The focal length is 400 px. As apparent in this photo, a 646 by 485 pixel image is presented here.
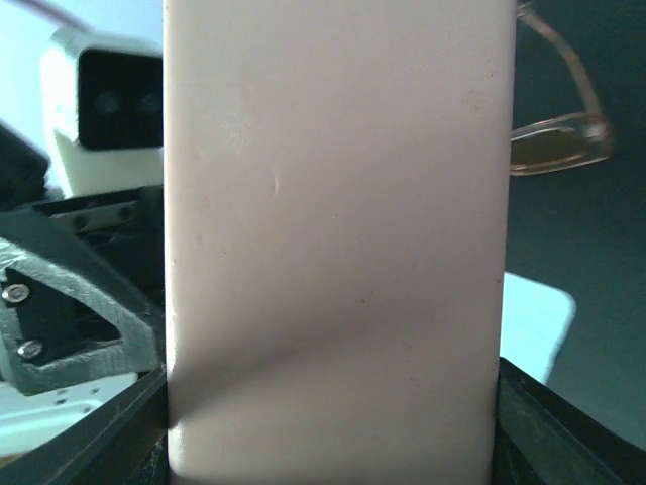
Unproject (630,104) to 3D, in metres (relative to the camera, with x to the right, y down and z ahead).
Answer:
(0.189, -0.084, 0.237)

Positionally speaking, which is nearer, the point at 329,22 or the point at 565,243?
the point at 329,22

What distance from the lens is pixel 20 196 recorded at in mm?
203

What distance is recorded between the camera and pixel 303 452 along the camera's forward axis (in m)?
0.079

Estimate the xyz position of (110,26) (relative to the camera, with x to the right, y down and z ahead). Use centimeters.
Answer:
(-27.4, -28.5, 51.3)

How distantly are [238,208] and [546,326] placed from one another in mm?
237

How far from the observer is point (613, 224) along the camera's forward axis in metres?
0.228

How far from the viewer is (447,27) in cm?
7.4

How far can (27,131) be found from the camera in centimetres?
52.1

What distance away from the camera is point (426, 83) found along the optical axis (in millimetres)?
75

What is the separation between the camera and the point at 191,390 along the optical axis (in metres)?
0.074

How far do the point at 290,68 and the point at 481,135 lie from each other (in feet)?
0.128

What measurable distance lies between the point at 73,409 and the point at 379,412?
398 millimetres

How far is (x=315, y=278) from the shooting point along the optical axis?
7.7 cm

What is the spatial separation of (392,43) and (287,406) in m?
0.073

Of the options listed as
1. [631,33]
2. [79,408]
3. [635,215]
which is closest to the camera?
[635,215]

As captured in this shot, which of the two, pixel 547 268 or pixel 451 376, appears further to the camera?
pixel 547 268
